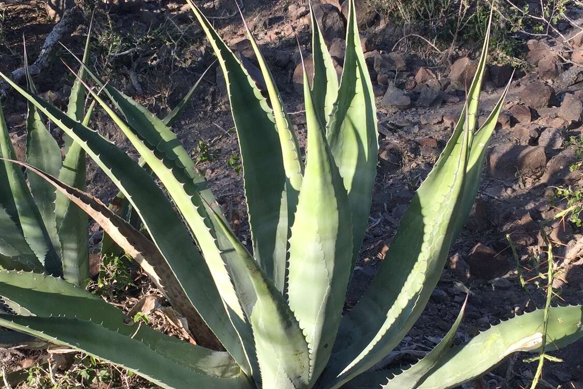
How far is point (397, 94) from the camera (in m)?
4.74
